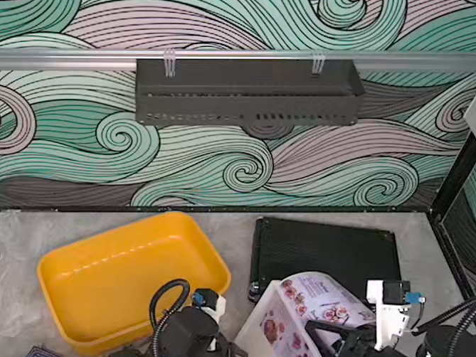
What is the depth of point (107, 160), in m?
1.176
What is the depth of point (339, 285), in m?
0.825
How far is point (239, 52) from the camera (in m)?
0.972
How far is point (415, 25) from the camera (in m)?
0.939
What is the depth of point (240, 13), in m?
0.922
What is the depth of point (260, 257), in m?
1.067
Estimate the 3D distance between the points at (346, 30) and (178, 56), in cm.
31.0
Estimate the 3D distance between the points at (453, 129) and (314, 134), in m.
0.296
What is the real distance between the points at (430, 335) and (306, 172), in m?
0.678
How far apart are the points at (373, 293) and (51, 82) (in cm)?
73.0
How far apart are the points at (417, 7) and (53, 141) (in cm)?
75.6
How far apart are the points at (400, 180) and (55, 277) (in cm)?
83.0
